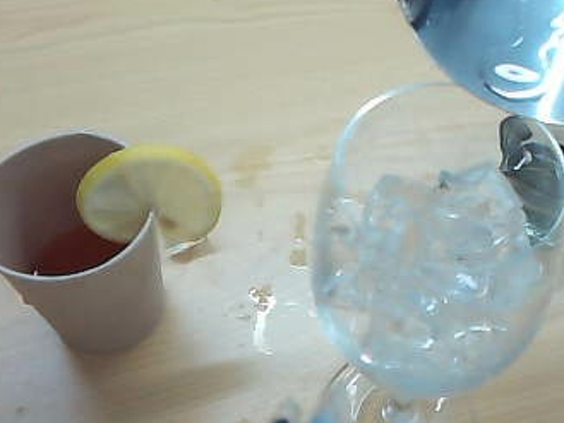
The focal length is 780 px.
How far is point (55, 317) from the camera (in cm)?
34.3
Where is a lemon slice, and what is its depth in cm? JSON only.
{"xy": [155, 196], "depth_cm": 32.6}
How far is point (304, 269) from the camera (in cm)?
41.7
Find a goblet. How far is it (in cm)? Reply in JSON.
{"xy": [436, 261], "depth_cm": 23.2}
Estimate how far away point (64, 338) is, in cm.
37.6
